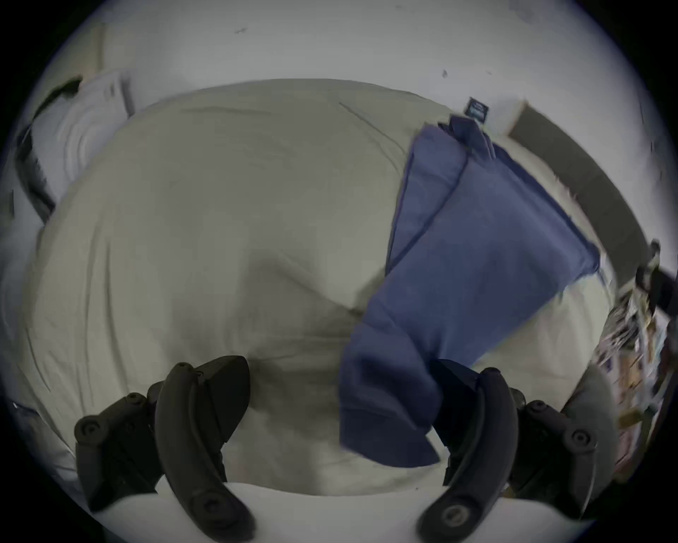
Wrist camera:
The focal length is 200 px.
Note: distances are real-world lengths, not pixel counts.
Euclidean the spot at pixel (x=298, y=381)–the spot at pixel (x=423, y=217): 14.7 centimeters
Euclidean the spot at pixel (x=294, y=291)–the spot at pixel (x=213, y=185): 12.1 centimeters
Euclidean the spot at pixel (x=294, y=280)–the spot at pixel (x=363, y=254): 4.6 centimeters
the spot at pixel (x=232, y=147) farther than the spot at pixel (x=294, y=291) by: 5.5 centimeters
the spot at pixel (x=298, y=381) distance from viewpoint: 9.3 centimeters
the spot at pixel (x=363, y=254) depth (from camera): 12.7 centimeters
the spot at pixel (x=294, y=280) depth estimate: 11.3 centimeters
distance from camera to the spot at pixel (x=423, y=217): 15.1 centimeters
